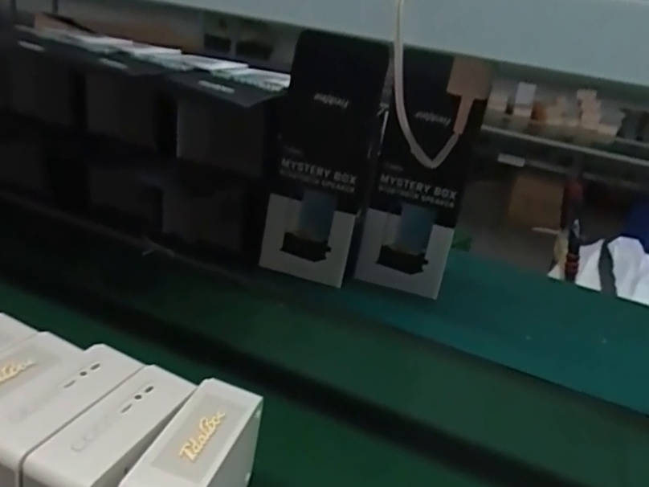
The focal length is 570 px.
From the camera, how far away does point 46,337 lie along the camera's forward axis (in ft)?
1.666

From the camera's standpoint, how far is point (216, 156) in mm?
895

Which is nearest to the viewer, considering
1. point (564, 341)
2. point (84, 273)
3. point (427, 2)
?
point (427, 2)

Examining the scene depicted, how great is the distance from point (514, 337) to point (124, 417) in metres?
0.606

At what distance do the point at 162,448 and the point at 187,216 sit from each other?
0.504 meters

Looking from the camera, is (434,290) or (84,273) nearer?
(434,290)

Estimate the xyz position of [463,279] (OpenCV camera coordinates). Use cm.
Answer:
(25.2, 6.5, 103.5)

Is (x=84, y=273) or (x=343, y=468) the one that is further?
(x=84, y=273)

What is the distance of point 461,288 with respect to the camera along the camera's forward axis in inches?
38.86

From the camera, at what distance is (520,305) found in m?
0.984

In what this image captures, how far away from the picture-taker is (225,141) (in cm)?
86.3

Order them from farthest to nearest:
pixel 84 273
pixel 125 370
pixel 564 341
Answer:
pixel 84 273, pixel 564 341, pixel 125 370

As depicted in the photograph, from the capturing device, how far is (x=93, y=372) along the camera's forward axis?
18.78 inches

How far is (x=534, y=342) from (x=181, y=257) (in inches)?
22.80

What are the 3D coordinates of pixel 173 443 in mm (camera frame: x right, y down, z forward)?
(-110, 146, 416)

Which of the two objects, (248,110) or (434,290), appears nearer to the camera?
(248,110)

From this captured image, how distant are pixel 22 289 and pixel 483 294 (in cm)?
72.0

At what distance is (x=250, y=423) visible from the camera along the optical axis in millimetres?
461

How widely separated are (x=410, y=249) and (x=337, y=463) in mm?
412

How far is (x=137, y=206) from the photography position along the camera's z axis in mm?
972

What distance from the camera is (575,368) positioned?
0.844 m

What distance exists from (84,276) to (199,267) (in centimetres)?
27.2

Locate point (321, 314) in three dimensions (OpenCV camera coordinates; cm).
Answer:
(-0.4, 10.9, 87.0)
